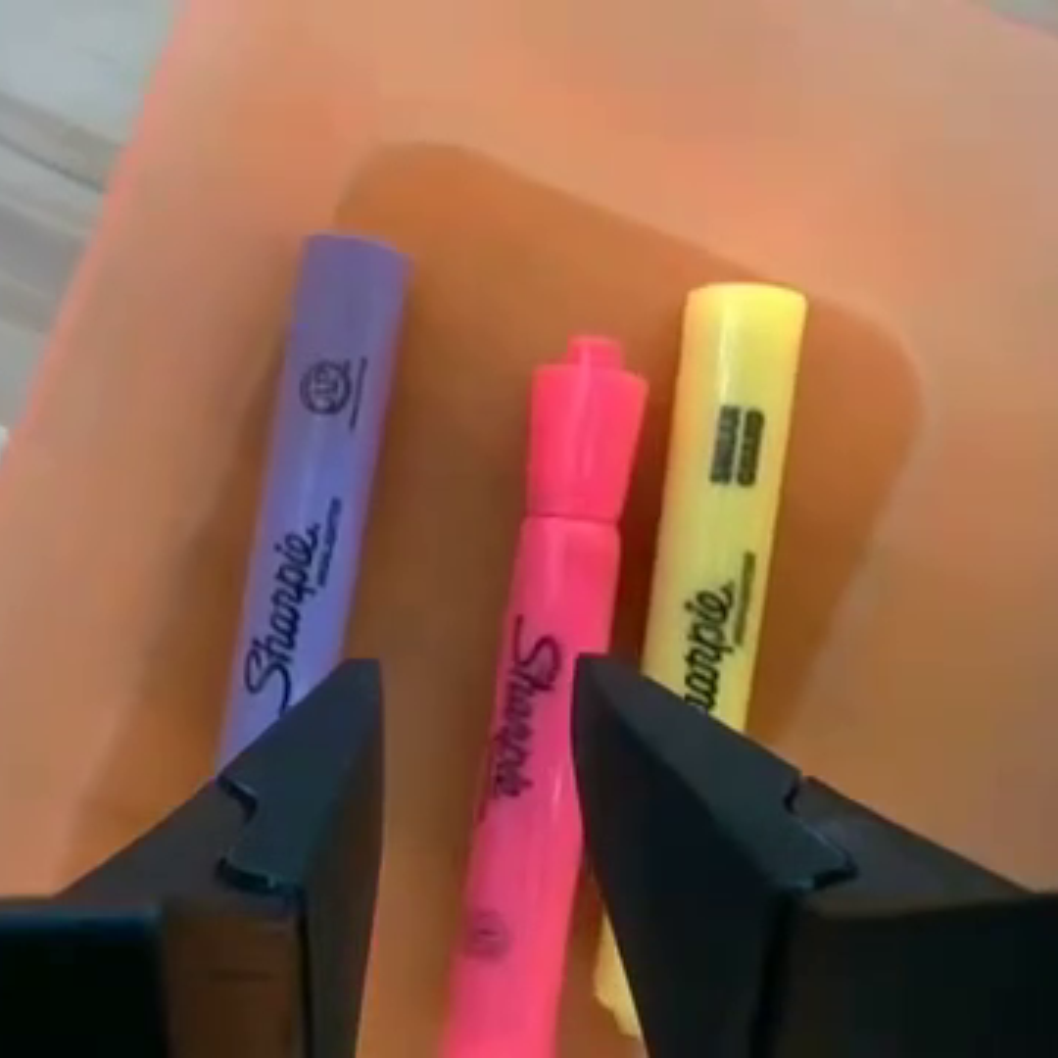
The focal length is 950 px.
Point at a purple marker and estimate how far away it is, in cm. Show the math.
Pixel: (351, 292)
Opposite edges: (266, 495), (365, 512)
Span in pixels = sqrt((365 - 266)^2 + (512 - 495)^2) = 100 px
True span: about 1.6 cm
Depth = focal length * true span / span in pixels = 950 * 1.6 / 100 = 15.2 cm
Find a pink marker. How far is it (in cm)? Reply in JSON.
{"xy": [592, 395], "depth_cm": 14.7}
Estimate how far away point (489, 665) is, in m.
0.168
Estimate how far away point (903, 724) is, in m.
0.166
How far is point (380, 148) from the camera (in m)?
0.166
